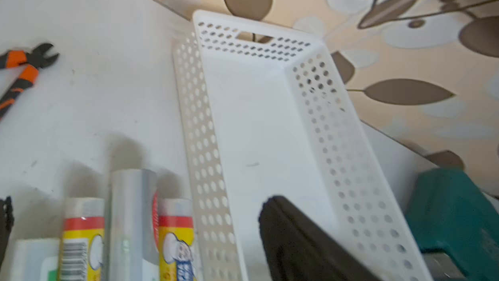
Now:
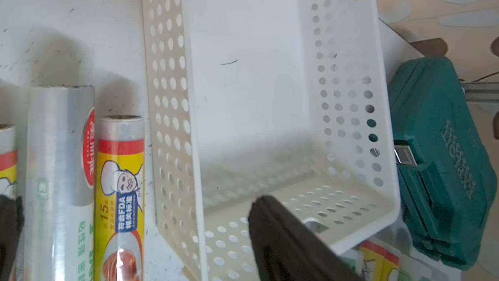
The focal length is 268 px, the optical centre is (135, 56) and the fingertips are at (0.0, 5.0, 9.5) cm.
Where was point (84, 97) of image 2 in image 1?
[150, 177]
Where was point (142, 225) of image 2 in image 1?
out of view
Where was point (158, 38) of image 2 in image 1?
[196, 140]
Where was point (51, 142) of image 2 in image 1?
[130, 209]
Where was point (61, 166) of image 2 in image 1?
[138, 227]
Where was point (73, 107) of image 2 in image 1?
[145, 183]
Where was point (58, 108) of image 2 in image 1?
[134, 183]
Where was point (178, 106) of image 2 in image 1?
[216, 187]
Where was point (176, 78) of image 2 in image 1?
[213, 166]
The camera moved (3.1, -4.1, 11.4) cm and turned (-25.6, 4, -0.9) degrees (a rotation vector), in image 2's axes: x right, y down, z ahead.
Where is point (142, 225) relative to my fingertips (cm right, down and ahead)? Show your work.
Match in image 1: out of view, so can't triangulate
Estimated depth ≈ 21.4 cm
Right of the camera ≈ 0.5 cm
Down from the camera ≈ 12.6 cm
From the fingertips = (right, down, depth) − fingertips = (0.5, 12.6, 21.4) − (0.0, 5.0, 9.5) = (0.5, 7.6, 11.9) cm
Between the fingers? no
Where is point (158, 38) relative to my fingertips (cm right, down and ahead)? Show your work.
Match in image 1: (196, 140)
Lens distortion: small, but non-square pixels can throw off triangulation
Estimated depth ≈ 23.0 cm
Right of the camera = (x − centre x) × depth / focal length = (158 − 135) × 23.0 / 268 = 2.0 cm
Down from the camera = (y − centre y) × depth / focal length = (38 − 56) × 23.0 / 268 = -1.5 cm
From the fingertips = (right, down, depth) − fingertips = (2.0, -1.5, 23.0) − (0.0, 5.0, 9.5) = (2.0, -6.5, 13.5) cm
Between the fingers? no
